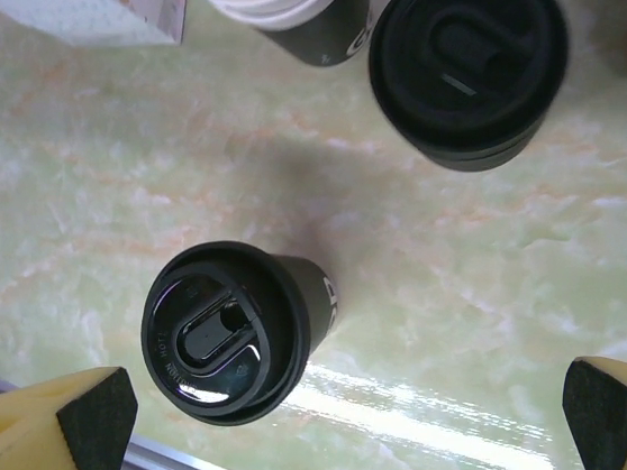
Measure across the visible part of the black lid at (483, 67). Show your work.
Physical size ≈ 8.4 cm
Edges: (384, 12), (548, 104)
Apparent size = √((548 − 384)² + (104 − 12)²) = 188 px
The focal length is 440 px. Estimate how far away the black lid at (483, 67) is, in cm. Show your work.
Distance = focal length × physical size ÷ apparent size = 440 × 8.4 ÷ 188 = 19.7 cm
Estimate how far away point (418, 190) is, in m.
0.299
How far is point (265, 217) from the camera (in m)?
0.329
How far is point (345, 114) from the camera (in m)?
0.315
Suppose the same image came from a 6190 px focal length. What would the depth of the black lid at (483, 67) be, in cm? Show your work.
Distance = focal length × physical size ÷ apparent size = 6190 × 8.4 ÷ 188 = 276.6 cm
